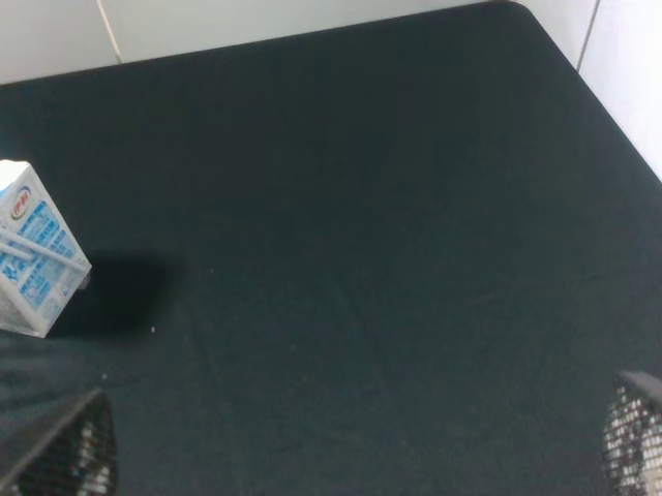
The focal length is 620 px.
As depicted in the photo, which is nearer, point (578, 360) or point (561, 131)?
point (578, 360)

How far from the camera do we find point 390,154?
1.689 feet

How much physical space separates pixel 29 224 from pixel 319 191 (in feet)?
0.681

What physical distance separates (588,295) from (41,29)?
529 mm

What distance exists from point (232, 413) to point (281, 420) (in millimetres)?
30

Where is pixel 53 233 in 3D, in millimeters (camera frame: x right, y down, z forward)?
(-178, -12, 407)

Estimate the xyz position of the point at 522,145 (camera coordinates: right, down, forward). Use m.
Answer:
(0.158, -0.087, 0.510)

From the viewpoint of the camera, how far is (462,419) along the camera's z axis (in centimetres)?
36.2

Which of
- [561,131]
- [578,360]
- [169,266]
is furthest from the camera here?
[561,131]

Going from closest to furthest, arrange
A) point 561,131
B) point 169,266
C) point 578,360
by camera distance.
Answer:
point 578,360
point 169,266
point 561,131

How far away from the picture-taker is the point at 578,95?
546mm

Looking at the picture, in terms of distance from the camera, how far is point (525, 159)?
1.639ft

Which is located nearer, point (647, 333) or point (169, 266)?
point (647, 333)

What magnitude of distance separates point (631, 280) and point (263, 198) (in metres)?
0.270

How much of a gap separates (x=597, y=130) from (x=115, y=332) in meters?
0.405

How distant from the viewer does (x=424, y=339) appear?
39.8cm

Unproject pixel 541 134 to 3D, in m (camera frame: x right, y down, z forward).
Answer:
(0.175, -0.097, 0.517)

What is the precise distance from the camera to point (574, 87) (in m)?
0.554

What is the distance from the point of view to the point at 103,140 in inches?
21.65

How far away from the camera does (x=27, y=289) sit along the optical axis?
0.396 meters

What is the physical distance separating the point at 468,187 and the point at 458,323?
0.127 metres

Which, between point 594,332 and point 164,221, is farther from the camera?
point 164,221

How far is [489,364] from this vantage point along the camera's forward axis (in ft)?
1.258
